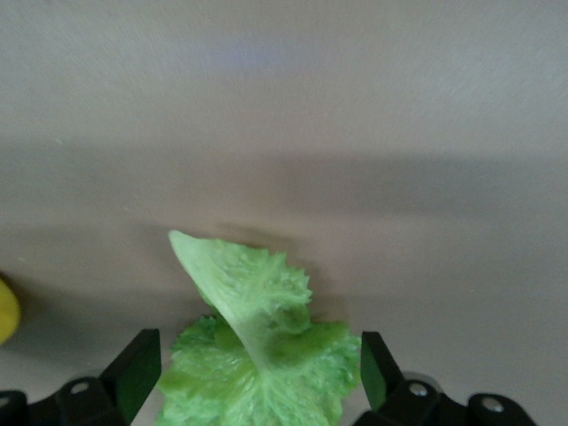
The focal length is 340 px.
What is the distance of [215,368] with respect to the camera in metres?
0.187

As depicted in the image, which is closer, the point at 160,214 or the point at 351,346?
the point at 160,214

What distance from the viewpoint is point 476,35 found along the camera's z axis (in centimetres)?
15.9

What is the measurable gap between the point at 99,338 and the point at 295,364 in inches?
4.39

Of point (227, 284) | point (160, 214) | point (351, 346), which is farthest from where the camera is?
point (351, 346)

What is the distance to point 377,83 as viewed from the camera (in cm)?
16.2

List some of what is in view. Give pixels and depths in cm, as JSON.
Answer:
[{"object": "ruffled green lettuce leaf", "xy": [257, 356], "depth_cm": 16.5}]

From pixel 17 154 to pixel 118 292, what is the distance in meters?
0.083

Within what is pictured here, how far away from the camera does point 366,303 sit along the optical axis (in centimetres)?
19.3

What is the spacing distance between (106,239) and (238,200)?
0.071 m

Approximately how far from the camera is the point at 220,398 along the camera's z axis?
183mm

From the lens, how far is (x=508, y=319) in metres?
0.201

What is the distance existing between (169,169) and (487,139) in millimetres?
160

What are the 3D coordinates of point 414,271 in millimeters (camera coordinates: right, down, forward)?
(71, 31, 189)

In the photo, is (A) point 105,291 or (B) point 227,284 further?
(A) point 105,291

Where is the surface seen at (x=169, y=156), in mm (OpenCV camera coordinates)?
(-57, -28, 167)

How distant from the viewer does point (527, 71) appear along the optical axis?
16.4 centimetres

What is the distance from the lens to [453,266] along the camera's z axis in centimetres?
19.0
